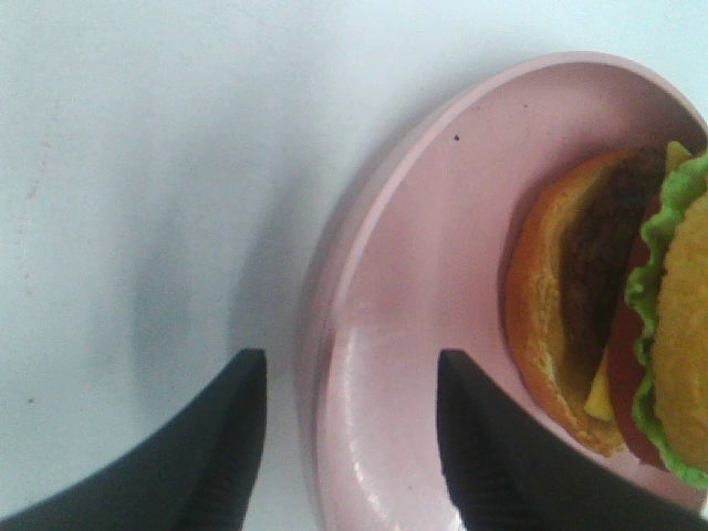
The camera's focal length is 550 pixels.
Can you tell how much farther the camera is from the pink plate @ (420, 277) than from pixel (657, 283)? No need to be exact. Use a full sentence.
The difference in camera distance, the pink plate @ (420, 277) minus pixel (657, 283), is 3 cm.
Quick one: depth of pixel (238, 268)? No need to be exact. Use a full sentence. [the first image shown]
The z-distance from the camera to pixel (238, 268) is 15 cm.
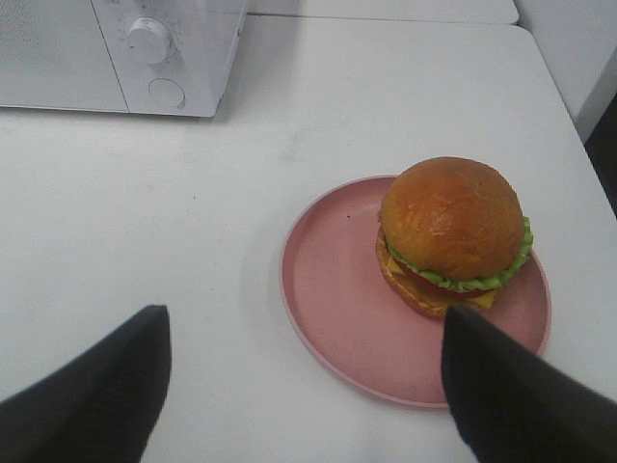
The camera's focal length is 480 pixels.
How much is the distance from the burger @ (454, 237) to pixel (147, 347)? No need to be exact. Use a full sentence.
In the real scene, the burger @ (454, 237) and pixel (147, 347) are separated by 25 cm, point to point.
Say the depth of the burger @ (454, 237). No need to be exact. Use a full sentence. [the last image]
The distance between the lens and the burger @ (454, 237) is 31 cm.
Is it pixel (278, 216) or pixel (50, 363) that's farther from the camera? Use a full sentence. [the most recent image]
Measured from the camera, the farther of pixel (278, 216) and pixel (50, 363) is pixel (278, 216).
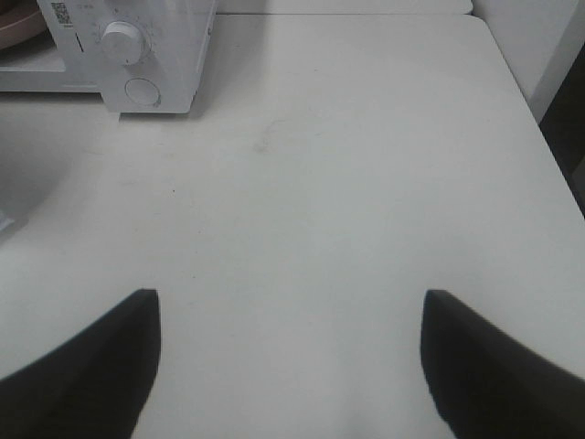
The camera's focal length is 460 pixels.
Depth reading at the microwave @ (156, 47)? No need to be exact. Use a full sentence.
The microwave @ (156, 47) sits 45 cm from the camera.
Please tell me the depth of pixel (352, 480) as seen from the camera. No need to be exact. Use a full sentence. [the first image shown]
The distance from the camera to pixel (352, 480) is 17 cm.
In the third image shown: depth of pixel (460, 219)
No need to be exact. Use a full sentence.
The z-distance from the camera to pixel (460, 219) is 44 cm.
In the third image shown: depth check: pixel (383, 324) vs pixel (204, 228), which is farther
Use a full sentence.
From the camera's viewpoint, the farther of pixel (383, 324) and pixel (204, 228) is pixel (204, 228).
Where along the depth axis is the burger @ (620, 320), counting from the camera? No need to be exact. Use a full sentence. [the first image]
The burger @ (620, 320) sits 16 cm from the camera.
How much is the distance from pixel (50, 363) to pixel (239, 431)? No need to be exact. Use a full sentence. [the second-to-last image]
In the real scene, pixel (50, 363) and pixel (239, 431) are separated by 15 cm, point to point.
